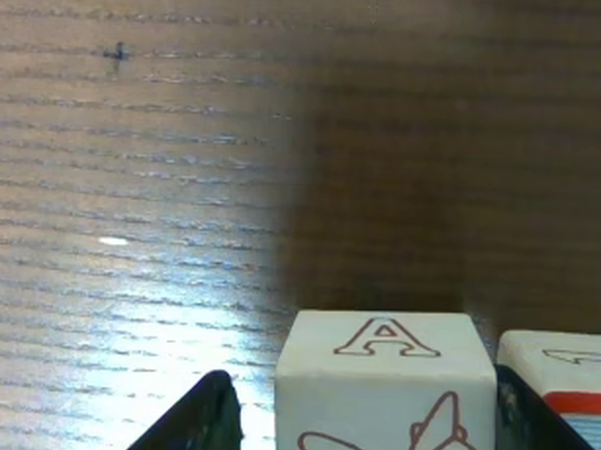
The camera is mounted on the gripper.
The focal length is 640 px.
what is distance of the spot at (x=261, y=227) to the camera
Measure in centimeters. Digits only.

12.2

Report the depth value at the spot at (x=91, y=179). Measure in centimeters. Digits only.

12.5

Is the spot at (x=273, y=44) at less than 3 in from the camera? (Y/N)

N

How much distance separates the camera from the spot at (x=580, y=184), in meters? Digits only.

0.114

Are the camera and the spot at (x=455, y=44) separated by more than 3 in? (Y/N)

Y

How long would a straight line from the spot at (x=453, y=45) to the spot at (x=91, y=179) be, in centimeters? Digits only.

7.3

